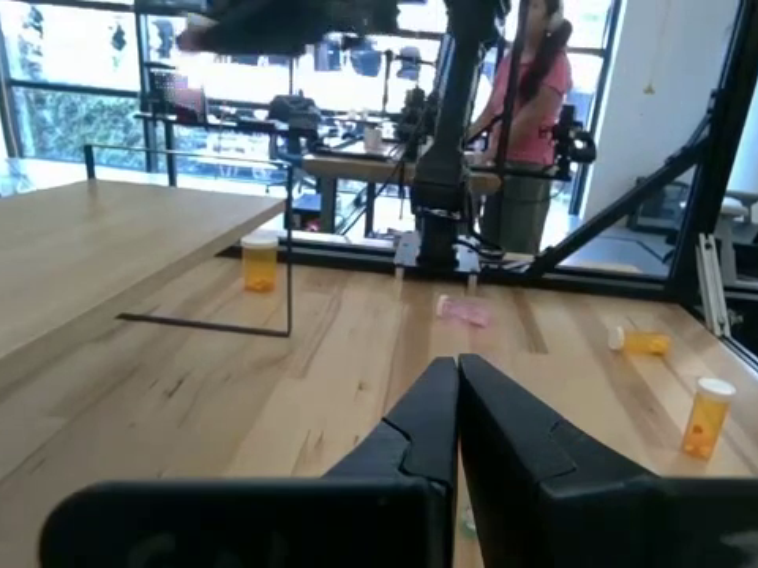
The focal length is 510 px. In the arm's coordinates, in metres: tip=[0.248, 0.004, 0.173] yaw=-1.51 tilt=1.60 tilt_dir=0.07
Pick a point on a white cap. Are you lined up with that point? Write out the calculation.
White cap: pixel (716, 388)
Where the gripper would land if lowered vertically: below the picture
Error right in the picture ≈ 0.234 m
Error up in the picture ≈ 0.246 m
Picture right, in the arm's axes = (cos(yaw), sin(yaw)) = (cos(-1.51), sin(-1.51)) = (0.061, -0.998)
Picture up, in the arm's axes = (-sin(yaw), cos(yaw)) = (0.998, 0.061)
Move = error right * picture right + error up * picture up = 0.234 * (0.061, -0.998) + 0.246 * (0.998, 0.061) = (0.260, -0.219) m
Goal = tip + move = (0.248, 0.004) + (0.260, -0.219) = (0.508, -0.215) m
Distance to move = sqrt(0.260^2 + (-0.219)^2) = 0.340 m
Lined up (within 0.02 m)? 0.340 >= 0.02, so no
